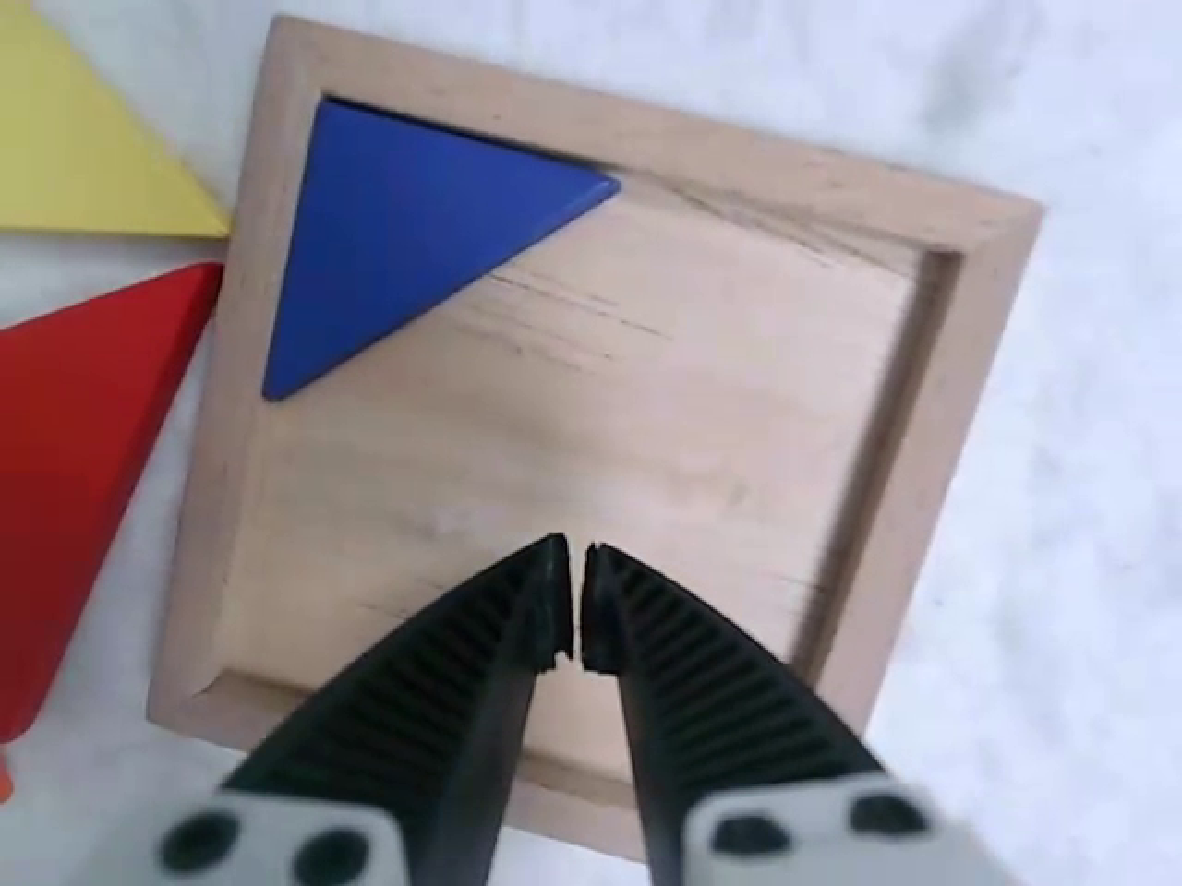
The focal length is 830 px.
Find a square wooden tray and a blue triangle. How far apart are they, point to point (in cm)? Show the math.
Square wooden tray: at (721, 379), depth ~ 13.9 cm
Blue triangle: at (412, 211), depth ~ 13.3 cm
Gap in the image plane ~ 5.7 cm
Depth gap = 13.9 - 13.3 = 0.6 cm
Straight-line distance = sqrt(gap in the image plane**2 + depth gap**2) = sqrt(5.7**2 + 0.6**2) = 5.7 cm
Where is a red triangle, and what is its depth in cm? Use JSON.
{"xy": [93, 370], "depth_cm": 13.7}
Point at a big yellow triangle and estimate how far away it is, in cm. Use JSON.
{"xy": [84, 167], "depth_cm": 13.3}
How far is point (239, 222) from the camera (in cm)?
13.6
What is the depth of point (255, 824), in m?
0.075
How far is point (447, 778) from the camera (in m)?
0.084
